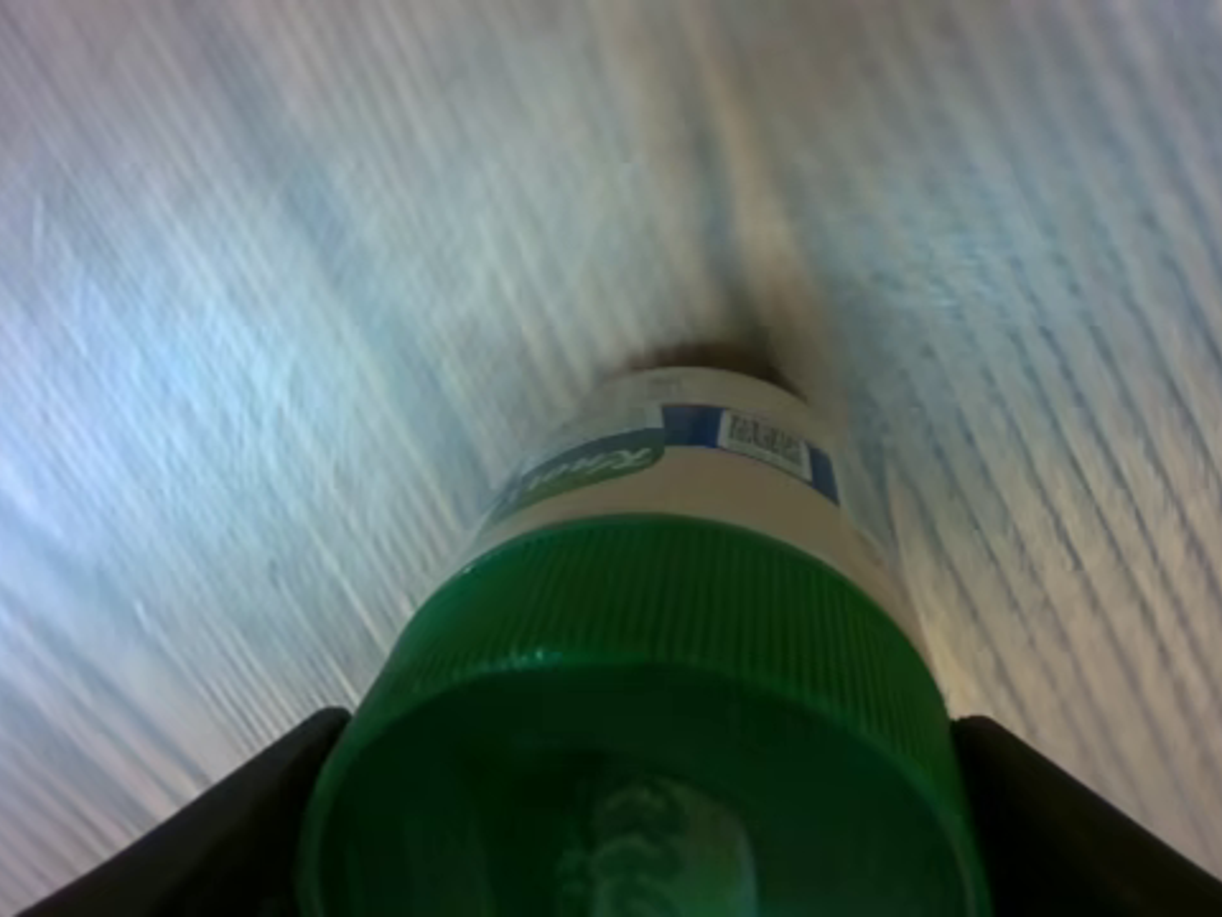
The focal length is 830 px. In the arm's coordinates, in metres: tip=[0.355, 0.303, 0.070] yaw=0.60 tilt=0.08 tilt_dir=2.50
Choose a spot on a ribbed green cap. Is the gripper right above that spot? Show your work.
Ribbed green cap: at (647, 645)
Spot straight below the gripper: (688, 499)
Offset right in the picture ≈ -0.002 m
Offset up in the picture ≈ 0.029 m (as if seen from straight overhead; perspective puts the point's pixel below the landing spot)
Picture right, in the arm's axes = (cos(yaw), sin(yaw)) = (cos(0.60), sin(0.60)) = (0.825, 0.565)
Picture up, in the arm's axes = (-sin(yaw), cos(yaw)) = (-0.565, 0.825)
Move = offset right * picture right + offset up * picture up = -0.002 * (0.825, 0.565) + 0.029 * (-0.565, 0.825) = (-0.018, 0.023) m
New position = tip + move = (0.355, 0.303) + (-0.018, 0.023) = (0.337, 0.326) m
Distance to move = sqrt((-0.018)^2 + 0.023^2) = 0.029 m
Lined up (within 0.02 m)? 0.029 >= 0.02, so no
